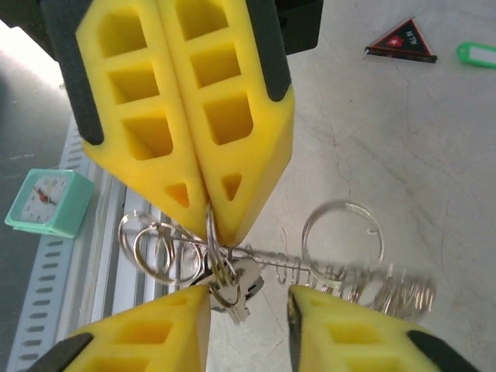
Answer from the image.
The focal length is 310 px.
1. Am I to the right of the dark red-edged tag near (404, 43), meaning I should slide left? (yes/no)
no
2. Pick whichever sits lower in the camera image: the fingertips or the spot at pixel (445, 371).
The spot at pixel (445, 371) is lower in the camera image.
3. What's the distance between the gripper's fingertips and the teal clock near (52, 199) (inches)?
Around 10.6in, I'd say.
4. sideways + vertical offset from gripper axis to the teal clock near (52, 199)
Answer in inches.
It's 7.3in left and 2.6in down.
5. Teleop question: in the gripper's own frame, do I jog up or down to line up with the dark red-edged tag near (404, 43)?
Move up.
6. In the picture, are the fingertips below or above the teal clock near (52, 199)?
The fingertips appear below the teal clock near (52, 199) in the picture.
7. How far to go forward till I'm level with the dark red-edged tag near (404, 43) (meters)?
0.282m in the pointing direction.
